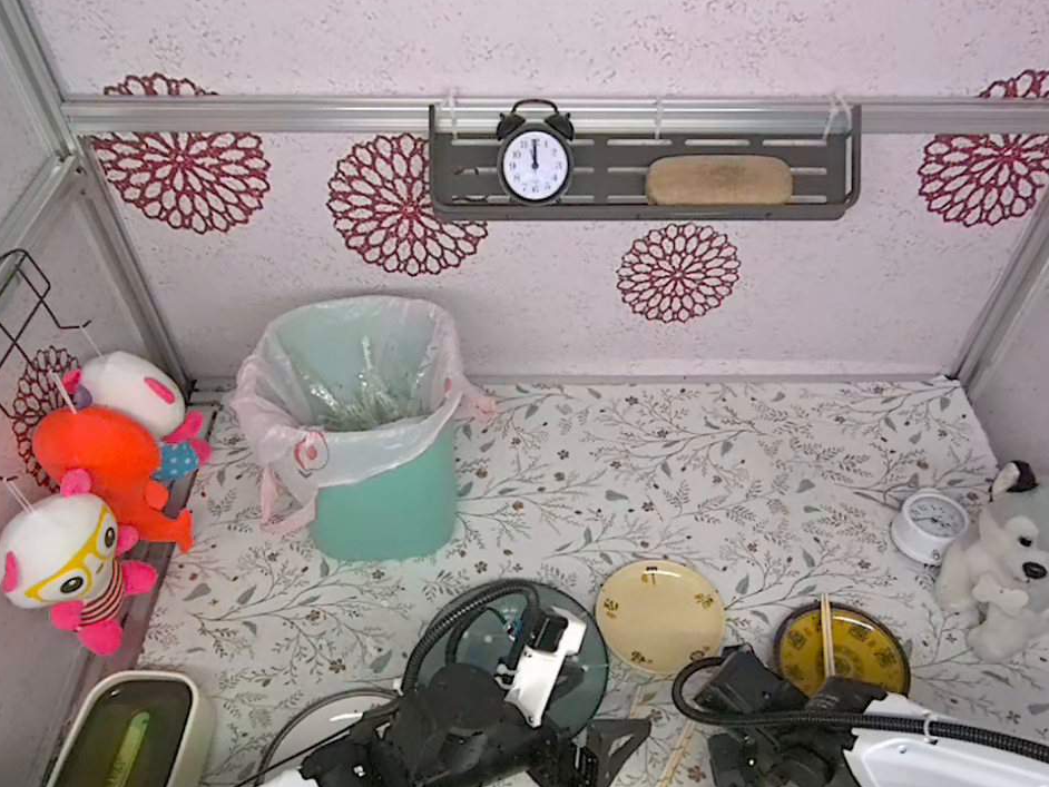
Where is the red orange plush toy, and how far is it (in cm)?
(90, 439), 90.8 cm
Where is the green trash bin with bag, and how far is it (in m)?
(347, 419), 1.015 m
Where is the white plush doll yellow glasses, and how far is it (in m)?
(65, 554), 0.805 m
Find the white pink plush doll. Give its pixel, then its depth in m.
(185, 446), 1.064 m
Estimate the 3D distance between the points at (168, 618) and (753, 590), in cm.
70.9
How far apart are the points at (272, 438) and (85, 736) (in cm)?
36.0
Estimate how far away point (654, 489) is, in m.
1.119
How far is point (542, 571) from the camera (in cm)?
103.2
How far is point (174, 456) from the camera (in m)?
1.052
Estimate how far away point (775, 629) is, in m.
0.976
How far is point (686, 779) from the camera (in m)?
0.868
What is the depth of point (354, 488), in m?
0.852
